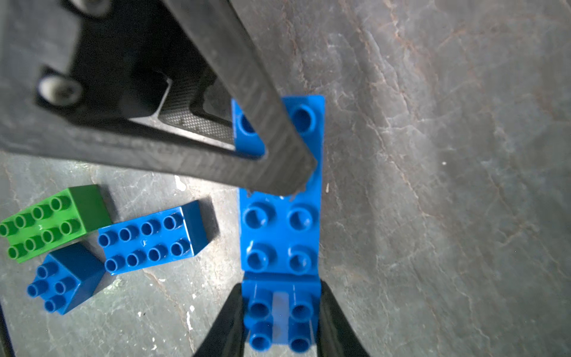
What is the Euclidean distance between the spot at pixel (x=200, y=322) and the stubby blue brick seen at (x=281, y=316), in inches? About 4.1 in
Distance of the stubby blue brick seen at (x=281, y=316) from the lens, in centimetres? About 8.3 cm
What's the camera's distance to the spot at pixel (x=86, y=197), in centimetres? About 14.4 cm
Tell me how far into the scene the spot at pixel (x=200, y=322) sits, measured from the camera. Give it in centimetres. About 15.1 cm
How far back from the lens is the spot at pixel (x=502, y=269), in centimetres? About 12.5 cm
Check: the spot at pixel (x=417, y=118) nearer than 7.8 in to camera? Yes
